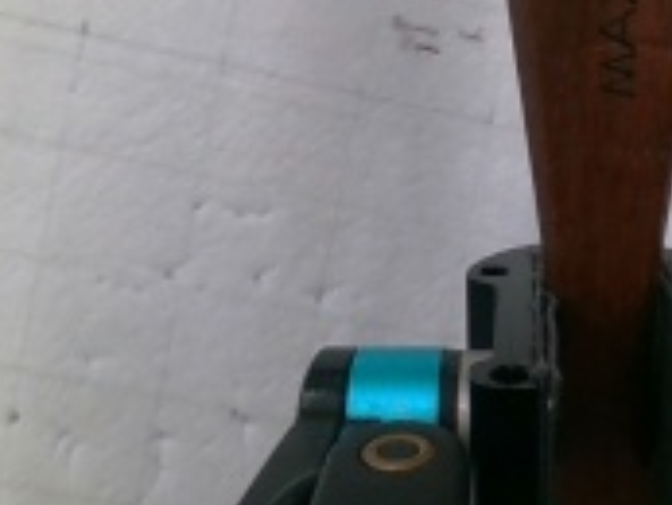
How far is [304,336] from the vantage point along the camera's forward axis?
0.498ft

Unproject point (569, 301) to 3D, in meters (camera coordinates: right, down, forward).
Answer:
(0.023, 0.005, 0.080)

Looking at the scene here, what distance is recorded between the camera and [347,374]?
7.8 cm

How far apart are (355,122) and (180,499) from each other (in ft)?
0.24

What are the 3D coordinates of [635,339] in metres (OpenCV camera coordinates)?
(0.030, 0.009, 0.080)

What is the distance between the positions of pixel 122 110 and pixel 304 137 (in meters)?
0.03

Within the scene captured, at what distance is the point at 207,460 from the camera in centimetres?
15.4

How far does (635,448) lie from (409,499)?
0.110 ft

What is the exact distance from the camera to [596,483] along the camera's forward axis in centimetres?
8.5

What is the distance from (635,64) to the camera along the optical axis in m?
0.07

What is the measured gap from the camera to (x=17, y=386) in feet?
0.52

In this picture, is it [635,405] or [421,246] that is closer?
[635,405]

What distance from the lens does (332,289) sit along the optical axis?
0.15 m

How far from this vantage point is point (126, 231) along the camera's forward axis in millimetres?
155

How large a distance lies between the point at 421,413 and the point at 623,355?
0.02m

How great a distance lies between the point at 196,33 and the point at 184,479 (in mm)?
77

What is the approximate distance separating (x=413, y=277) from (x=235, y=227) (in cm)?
3.2

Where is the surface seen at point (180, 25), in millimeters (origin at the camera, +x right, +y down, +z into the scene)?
(-25, -39, 154)

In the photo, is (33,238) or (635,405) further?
(33,238)

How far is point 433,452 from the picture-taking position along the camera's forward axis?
0.07 meters
